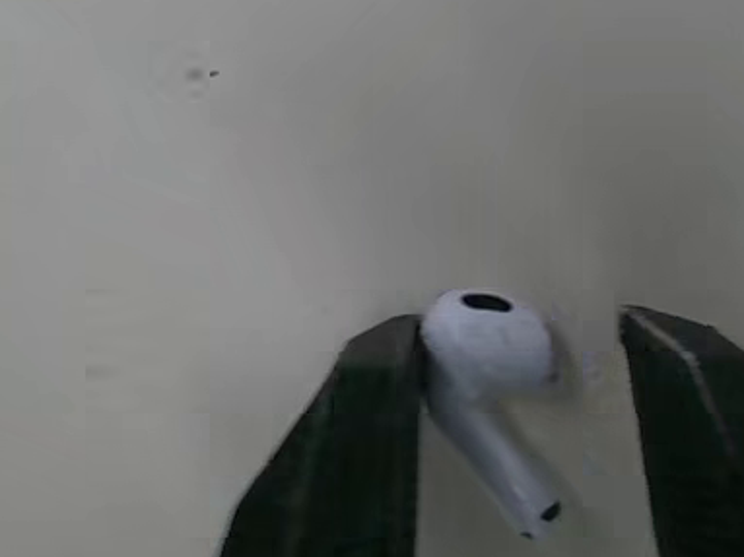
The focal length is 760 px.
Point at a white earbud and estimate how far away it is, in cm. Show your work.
Location: (490, 346)
Opposite edges: (488, 293), (493, 496)
Span in the image = √((493 − 488)² + (496 − 293)²) = 203 px
Physical span ≈ 2.6 cm
Depth = focal length × physical span ÷ span in the image = 760 × 2.6 ÷ 203 = 9.7 cm
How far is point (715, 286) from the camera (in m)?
0.103
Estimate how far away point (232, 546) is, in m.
0.064
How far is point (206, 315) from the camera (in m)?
0.100
